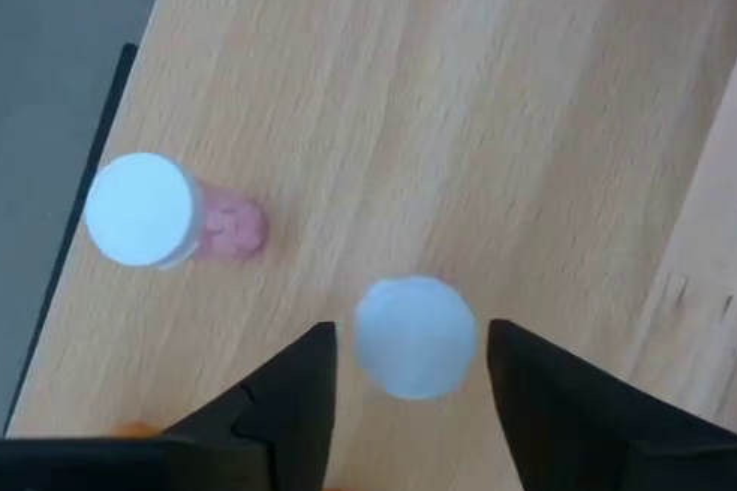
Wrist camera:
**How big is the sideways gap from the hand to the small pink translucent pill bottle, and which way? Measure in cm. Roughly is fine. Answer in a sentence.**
The lateral shift required before the jaws line up with the small pink translucent pill bottle is 6 centimetres left.

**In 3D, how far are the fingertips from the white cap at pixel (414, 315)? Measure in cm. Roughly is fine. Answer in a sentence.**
The distance separating the white cap at pixel (414, 315) from the fingertips is 1 centimetre.

